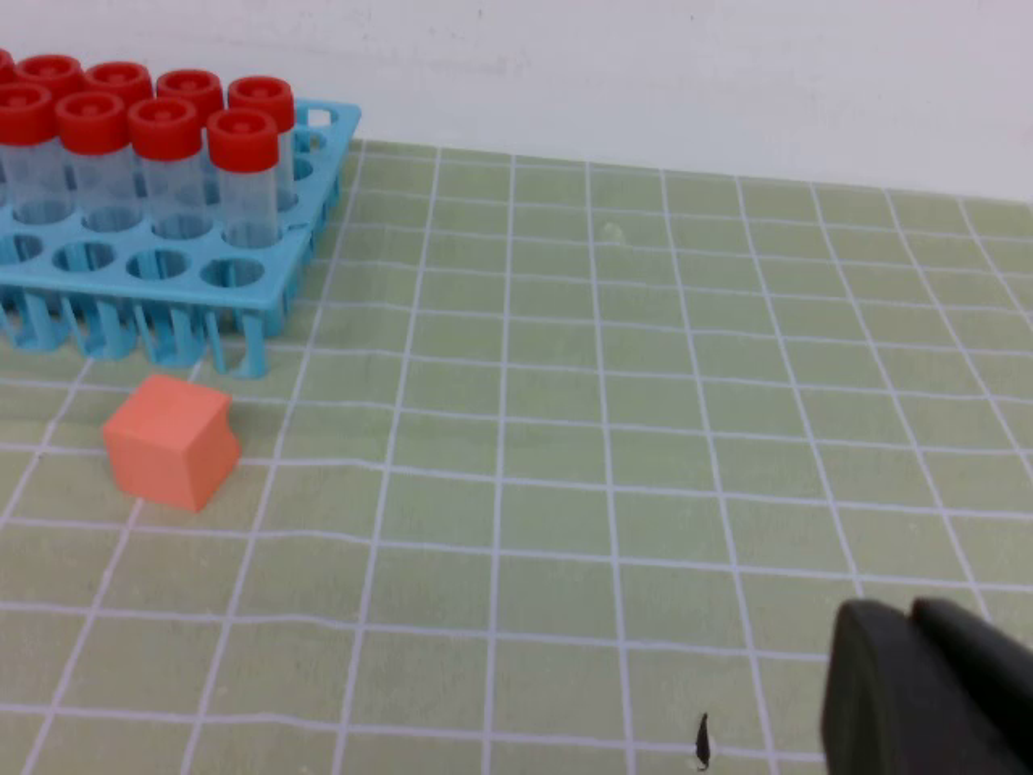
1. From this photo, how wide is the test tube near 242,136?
Best guess: 2.4 cm.
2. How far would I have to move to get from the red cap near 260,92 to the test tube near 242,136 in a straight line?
Looks like 4.9 cm.
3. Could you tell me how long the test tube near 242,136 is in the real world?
I'd guess 5.9 cm.
